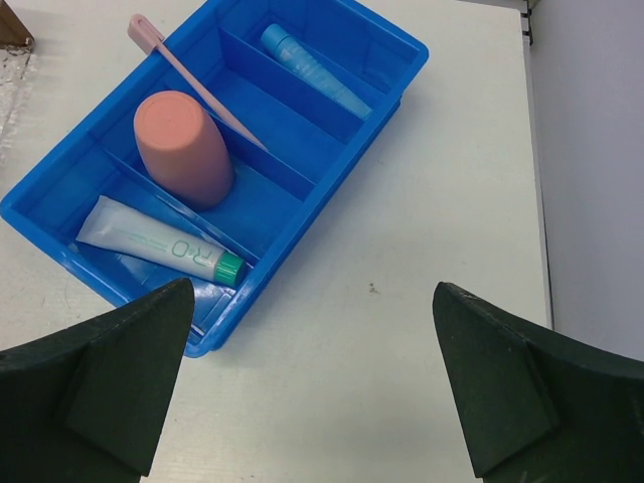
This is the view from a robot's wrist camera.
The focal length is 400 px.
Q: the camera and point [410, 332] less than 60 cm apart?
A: Yep.
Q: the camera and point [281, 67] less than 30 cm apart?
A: Nope.
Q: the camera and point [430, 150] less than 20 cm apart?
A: Nope.
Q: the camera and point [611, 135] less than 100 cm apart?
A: Yep.
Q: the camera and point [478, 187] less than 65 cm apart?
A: Yep.
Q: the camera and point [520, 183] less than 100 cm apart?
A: Yep.
